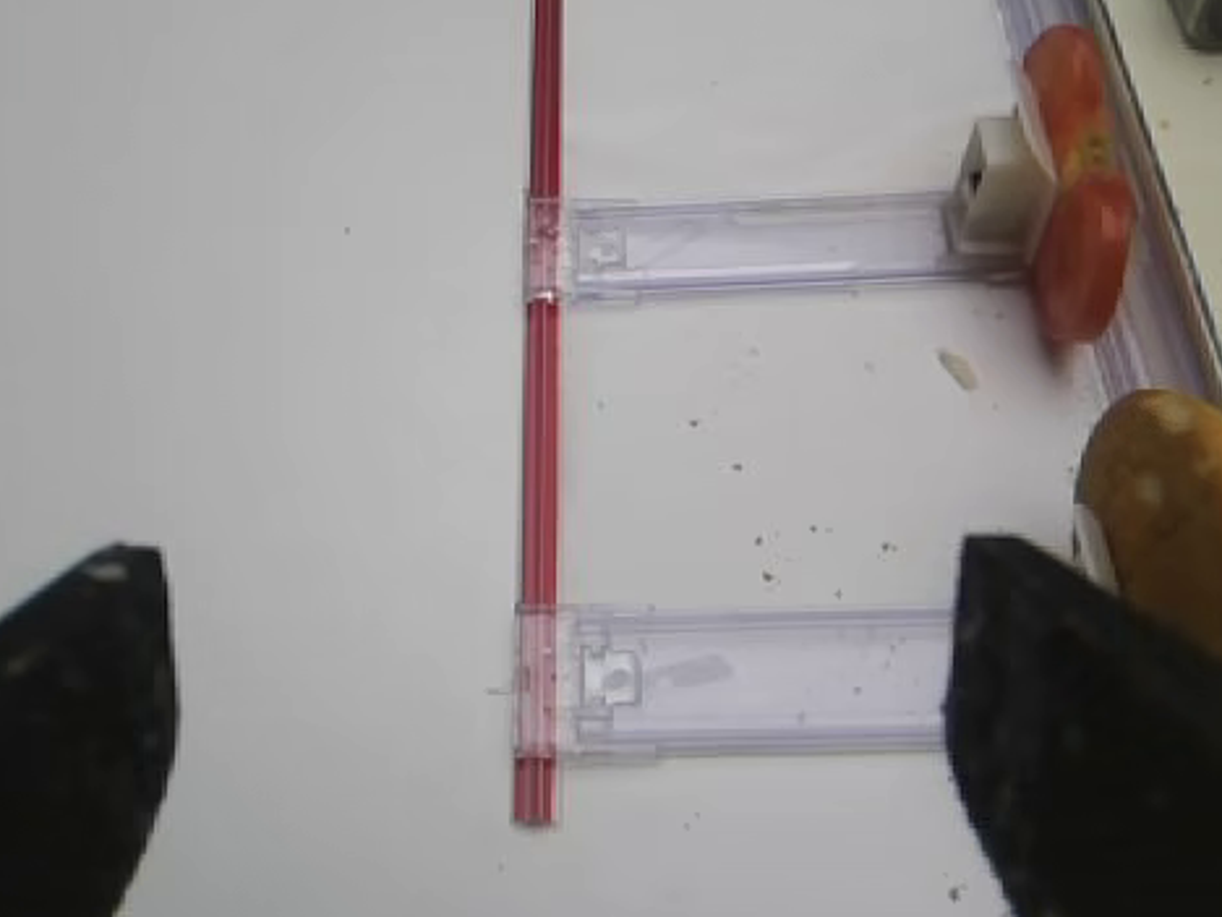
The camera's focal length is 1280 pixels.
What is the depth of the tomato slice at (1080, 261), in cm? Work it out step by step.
Physical size ≈ 4.7 cm
Endpoints: (1061, 344), (1101, 174)
Apparent size = √((1101 - 1061)² + (344 - 174)²) = 175 px
Distance from the camera = focal length · physical size / apparent size = 1280 · 4.7 / 175 = 34.4 cm
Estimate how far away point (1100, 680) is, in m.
0.09
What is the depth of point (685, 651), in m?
0.33
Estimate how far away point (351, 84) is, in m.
0.46
